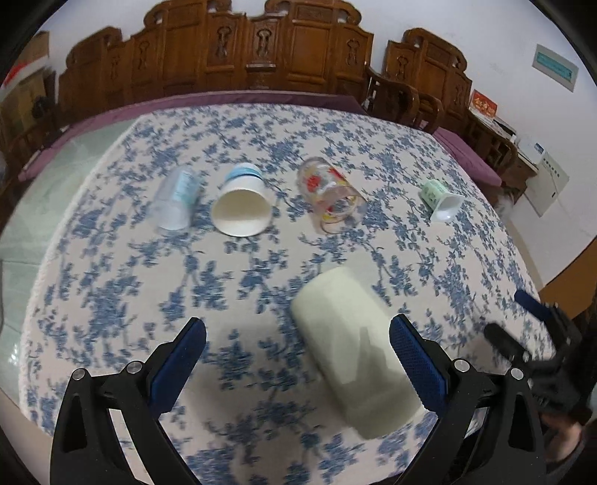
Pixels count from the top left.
### At which pixel can you see a white paper cup, and how far away, in inches?
(243, 201), 9.6 inches

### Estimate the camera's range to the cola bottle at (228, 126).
No cola bottle in view

### How far is the surface at (295, 206) from where the picture was taken?
Approximately 12.7 inches

### Please verify whether the lens is less than 3 inches from the surface at (366, 318).
No

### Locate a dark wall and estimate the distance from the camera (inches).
Can't see any dark wall

### Point to a small green cup, then give the depth in inches.
(440, 197), 12.7 inches

